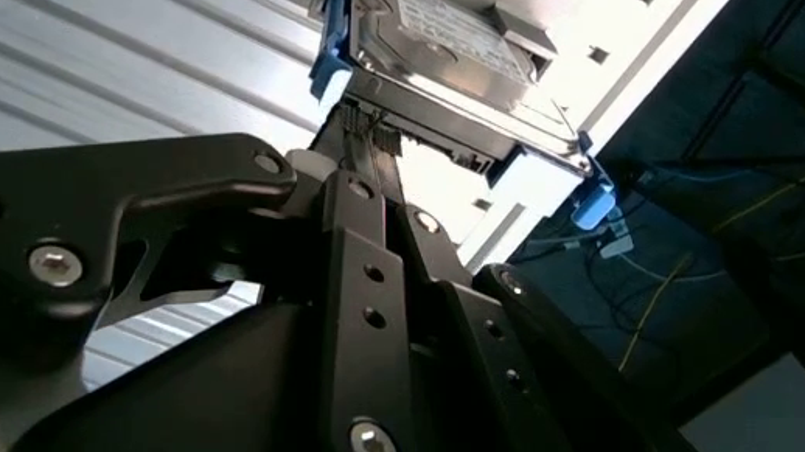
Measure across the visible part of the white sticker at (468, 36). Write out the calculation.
Actual span ≈ 6.1 cm
Edge pixels: (397, 0), (514, 59)
Apparent span = √((514 - 397)² + (59 - 0)²) = 131 px
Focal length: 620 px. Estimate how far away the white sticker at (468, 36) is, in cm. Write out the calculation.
Depth = focal length · actual span / apparent span = 620 · 6.1 / 131 = 28.9 cm
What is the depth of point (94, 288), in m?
0.071
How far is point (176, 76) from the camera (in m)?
0.377
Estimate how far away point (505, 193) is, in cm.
22.4
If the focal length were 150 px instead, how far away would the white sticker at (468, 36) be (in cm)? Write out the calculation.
Depth = focal length · actual span / apparent span = 150 · 6.1 / 131 = 7.0 cm
